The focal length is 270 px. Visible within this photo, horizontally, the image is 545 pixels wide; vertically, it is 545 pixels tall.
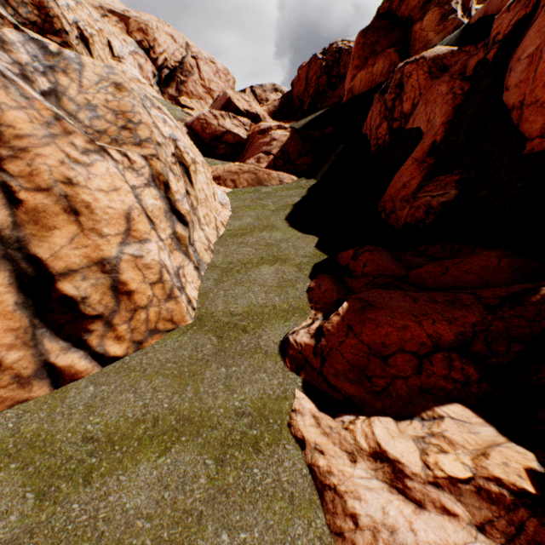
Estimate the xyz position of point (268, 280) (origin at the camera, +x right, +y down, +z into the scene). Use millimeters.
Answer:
(-137, 289, 9727)

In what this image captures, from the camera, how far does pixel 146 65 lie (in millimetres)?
55844

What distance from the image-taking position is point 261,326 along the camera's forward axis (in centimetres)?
779

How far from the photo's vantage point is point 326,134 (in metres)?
25.4

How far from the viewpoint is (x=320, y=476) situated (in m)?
4.75

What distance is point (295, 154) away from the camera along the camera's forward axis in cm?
2355

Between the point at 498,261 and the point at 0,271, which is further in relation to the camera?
the point at 498,261

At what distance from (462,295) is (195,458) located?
6930 millimetres

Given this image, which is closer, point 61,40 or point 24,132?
point 24,132

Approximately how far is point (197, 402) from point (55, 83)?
9986 millimetres

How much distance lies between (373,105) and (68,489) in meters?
20.3

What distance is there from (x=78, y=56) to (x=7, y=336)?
887 cm

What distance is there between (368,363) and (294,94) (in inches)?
2174

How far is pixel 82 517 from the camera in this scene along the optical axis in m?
4.39

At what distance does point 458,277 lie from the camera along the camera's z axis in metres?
7.72

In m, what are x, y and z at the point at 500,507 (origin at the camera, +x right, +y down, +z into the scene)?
(3.38, 3.48, 4.04)

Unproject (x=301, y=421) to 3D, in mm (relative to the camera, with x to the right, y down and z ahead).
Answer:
(595, 3029, 5523)

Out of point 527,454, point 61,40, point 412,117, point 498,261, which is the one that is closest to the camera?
point 527,454

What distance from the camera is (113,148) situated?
7676 mm

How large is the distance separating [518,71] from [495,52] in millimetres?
2476

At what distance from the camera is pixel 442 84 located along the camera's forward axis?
40.0ft

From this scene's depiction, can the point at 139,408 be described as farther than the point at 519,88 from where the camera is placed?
No

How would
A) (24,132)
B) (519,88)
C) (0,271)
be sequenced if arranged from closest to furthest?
1. (0,271)
2. (24,132)
3. (519,88)
